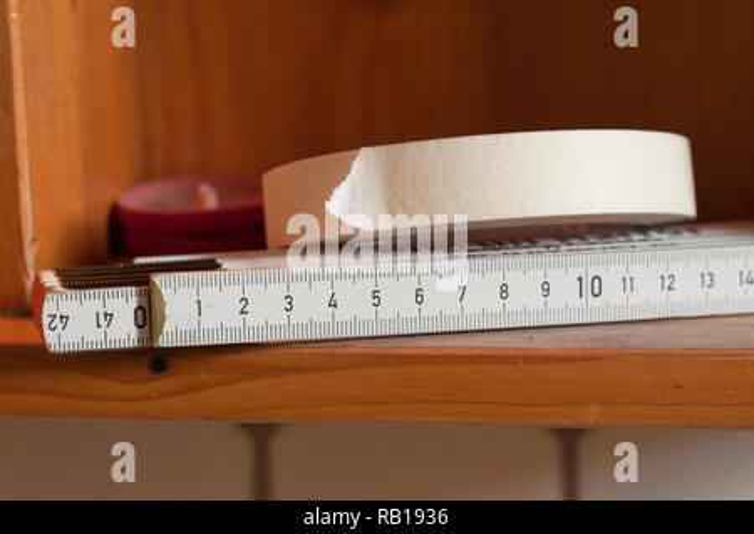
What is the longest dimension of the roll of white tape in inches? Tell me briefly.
Around 4.0 in long.
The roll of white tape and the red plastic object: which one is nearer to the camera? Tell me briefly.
Pretty sure it's the roll of white tape.
